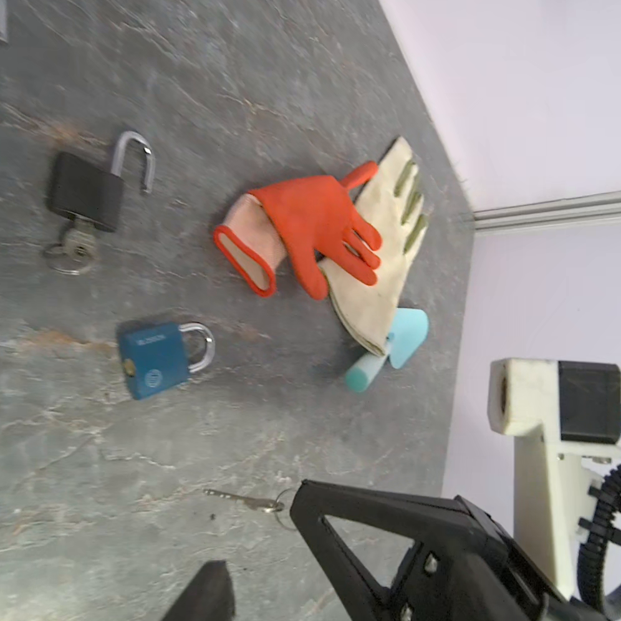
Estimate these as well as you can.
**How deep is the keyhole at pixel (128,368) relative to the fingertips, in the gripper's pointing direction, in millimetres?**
153 millimetres

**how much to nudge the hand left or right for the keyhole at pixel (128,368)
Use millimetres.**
117 millimetres to the left

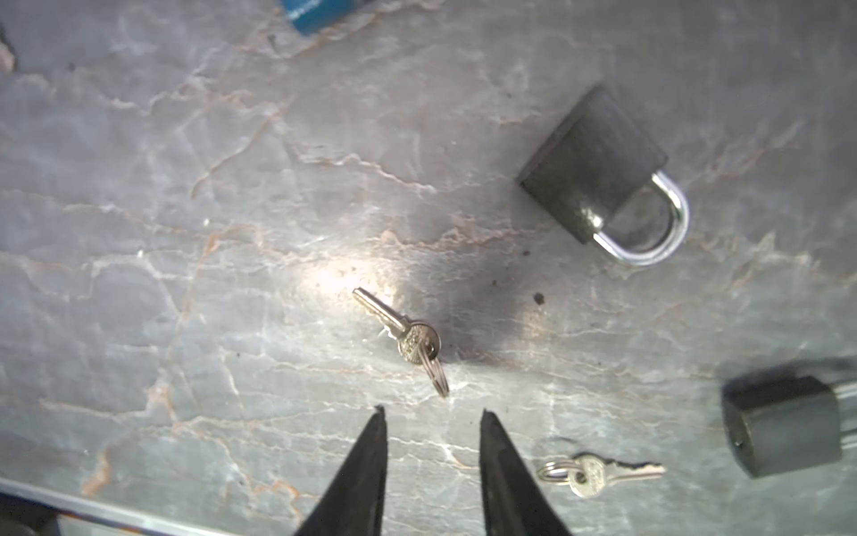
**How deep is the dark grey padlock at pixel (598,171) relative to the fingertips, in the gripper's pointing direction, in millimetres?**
24 millimetres

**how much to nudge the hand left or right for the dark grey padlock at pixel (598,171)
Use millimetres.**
48 millimetres to the right

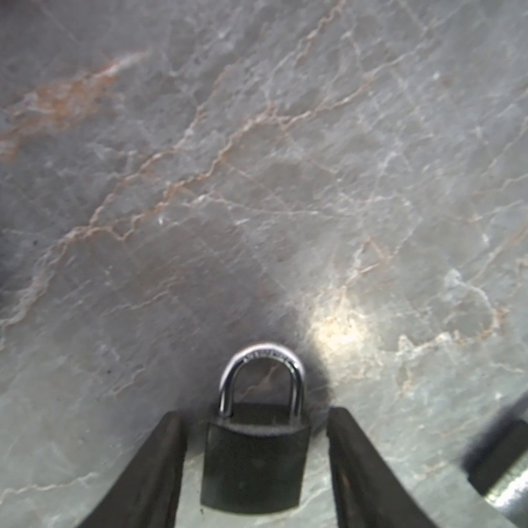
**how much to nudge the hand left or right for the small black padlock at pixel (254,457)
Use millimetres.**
2 millimetres to the right

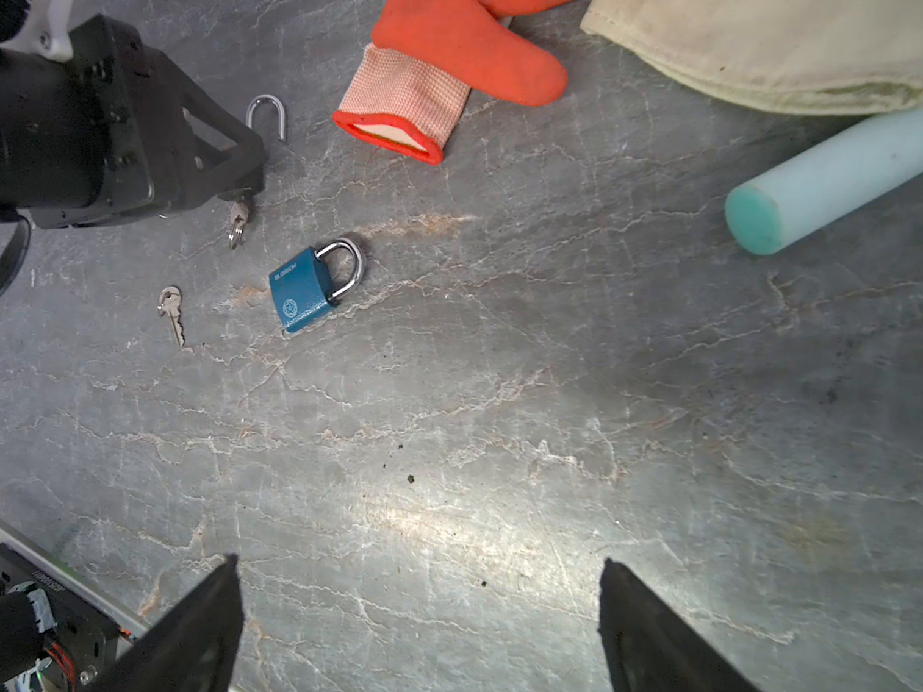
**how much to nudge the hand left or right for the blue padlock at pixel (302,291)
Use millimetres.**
66 millimetres to the left

